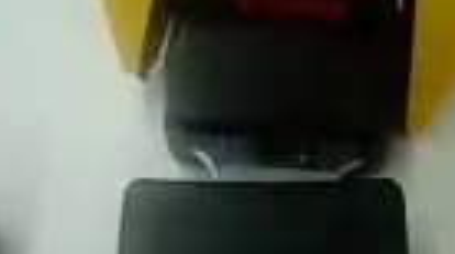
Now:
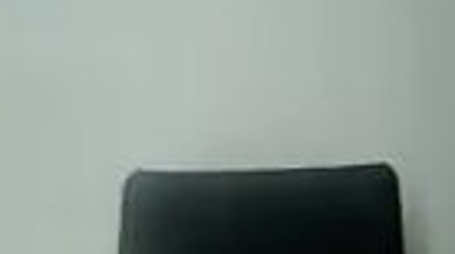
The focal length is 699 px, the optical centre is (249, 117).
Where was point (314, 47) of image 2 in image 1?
out of view
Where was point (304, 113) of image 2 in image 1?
out of view
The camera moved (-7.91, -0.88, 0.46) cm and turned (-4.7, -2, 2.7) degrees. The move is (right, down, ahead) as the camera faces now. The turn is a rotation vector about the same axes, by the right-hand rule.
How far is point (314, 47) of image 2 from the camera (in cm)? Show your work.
Same point in image 1: out of view, so can't triangulate
Depth by eye ≈ 16.5 cm
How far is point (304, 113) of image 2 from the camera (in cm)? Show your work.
Same point in image 1: out of view, so can't triangulate
Depth by eye ≈ 15.8 cm
